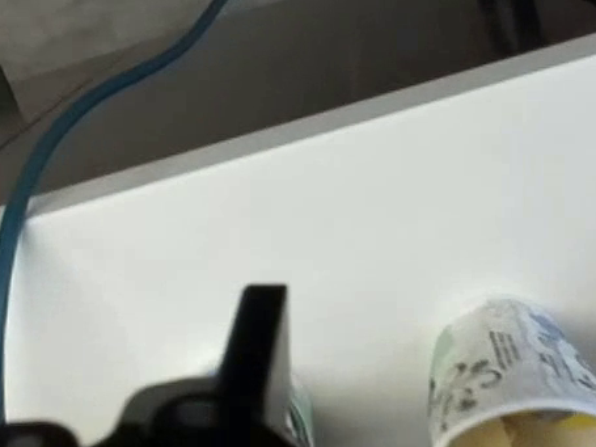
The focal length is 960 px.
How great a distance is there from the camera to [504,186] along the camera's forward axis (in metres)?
0.40

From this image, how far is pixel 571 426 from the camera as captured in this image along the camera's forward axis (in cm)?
36.3

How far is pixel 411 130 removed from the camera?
1.290 ft

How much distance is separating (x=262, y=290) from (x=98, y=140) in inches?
14.84

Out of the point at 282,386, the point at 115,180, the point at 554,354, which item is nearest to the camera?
the point at 282,386

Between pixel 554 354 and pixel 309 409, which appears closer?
pixel 554 354

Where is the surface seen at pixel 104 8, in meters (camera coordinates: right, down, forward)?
(-0.247, -0.276, 1.250)

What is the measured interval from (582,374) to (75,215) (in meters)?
0.22

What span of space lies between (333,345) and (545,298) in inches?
3.76

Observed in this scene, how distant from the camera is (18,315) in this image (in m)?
0.43

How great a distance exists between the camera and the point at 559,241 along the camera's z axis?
1.325 ft

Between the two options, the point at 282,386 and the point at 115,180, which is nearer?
the point at 282,386

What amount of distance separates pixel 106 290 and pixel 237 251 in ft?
0.20

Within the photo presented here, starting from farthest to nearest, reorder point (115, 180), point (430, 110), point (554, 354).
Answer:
point (115, 180)
point (430, 110)
point (554, 354)

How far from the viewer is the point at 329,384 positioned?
0.43 meters

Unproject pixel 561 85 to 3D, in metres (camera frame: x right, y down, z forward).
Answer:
(0.107, -0.056, 0.383)

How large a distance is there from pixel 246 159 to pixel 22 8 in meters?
0.95

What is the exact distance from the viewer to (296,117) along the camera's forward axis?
44.1cm

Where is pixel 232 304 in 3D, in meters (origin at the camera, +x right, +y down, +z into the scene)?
(-0.028, 0.035, 0.423)

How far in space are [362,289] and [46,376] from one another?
14.8 centimetres

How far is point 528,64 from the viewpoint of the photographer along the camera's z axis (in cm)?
39.1

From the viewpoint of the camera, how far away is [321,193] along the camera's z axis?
404mm
